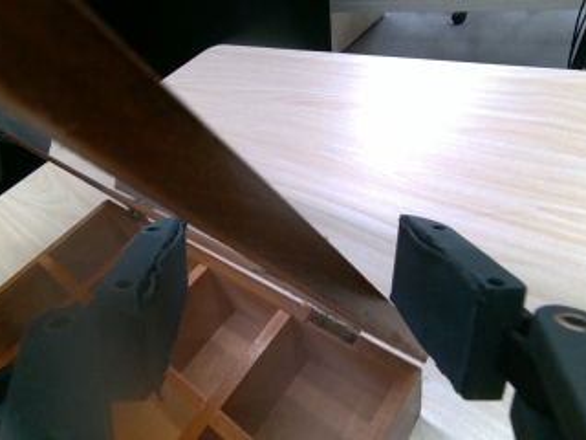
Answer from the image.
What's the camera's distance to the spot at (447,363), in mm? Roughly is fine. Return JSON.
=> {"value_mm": 85}
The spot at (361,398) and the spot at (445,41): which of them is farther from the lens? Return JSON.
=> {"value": "spot at (445,41)"}
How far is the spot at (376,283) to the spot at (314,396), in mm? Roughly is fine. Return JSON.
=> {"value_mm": 83}
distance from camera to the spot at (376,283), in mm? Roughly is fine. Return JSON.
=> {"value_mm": 264}
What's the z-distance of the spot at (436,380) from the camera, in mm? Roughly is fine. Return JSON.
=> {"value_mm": 215}
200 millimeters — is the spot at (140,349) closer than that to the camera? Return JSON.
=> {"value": true}
